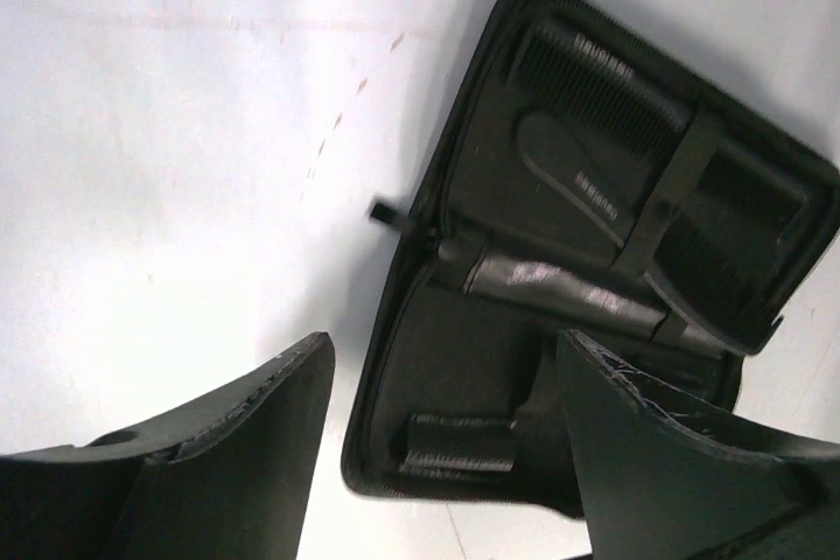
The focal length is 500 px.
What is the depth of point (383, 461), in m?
0.202
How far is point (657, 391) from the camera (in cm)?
9.6
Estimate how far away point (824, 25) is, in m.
0.228
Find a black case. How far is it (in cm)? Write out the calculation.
Position in the image: (625, 216)
Opposite edges: (440, 498), (693, 74)
Size in the image = sqrt((693 - 440)**2 + (498 - 74)**2) = 494 px
Actual size ~ 20.4 cm
Depth = focal length * actual size / size in the image = 500 * 20.4 / 494 = 20.6 cm
